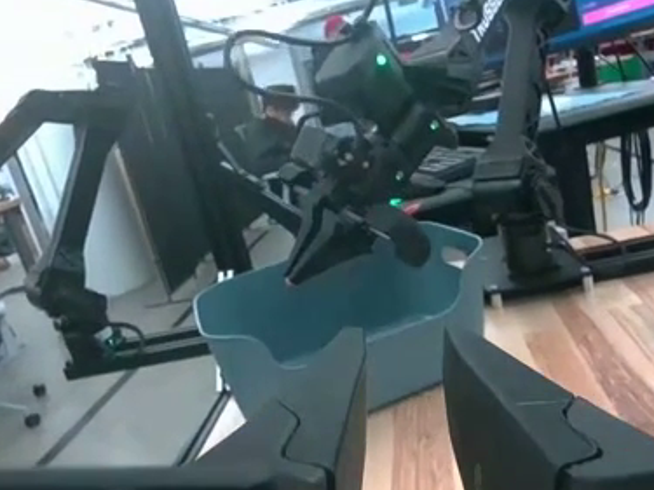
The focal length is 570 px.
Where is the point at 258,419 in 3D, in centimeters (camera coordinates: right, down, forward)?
(-0.8, 2.1, 7.0)

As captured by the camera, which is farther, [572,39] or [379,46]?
[572,39]

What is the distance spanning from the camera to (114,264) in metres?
4.39

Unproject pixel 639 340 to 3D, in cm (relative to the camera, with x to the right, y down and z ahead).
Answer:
(29.3, 9.0, 51.5)

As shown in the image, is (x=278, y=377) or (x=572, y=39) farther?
(x=572, y=39)

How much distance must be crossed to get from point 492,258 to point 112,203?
4.02 m

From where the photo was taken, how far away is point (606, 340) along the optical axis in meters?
0.53

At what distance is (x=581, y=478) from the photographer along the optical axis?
2.32 inches

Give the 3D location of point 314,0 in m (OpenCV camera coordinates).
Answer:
(-0.096, -2.010, 4.665)

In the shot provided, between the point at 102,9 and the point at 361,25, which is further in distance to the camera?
the point at 102,9

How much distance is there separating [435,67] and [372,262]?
0.780 feet

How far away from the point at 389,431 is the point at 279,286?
22.0 centimetres

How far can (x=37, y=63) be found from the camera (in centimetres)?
426.1

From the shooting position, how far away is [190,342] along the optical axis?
0.78m

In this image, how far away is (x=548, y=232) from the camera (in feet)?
2.25

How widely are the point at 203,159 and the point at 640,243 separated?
556 millimetres

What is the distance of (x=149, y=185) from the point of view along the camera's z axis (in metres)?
3.92

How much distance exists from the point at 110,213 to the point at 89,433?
218.3cm

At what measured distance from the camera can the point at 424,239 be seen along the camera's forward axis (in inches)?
19.09

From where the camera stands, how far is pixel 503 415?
0.08m

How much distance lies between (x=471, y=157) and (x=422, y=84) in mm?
641

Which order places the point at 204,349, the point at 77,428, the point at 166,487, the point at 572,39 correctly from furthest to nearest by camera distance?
the point at 77,428 > the point at 572,39 > the point at 204,349 > the point at 166,487

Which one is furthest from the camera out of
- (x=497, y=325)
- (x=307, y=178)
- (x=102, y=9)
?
(x=102, y=9)
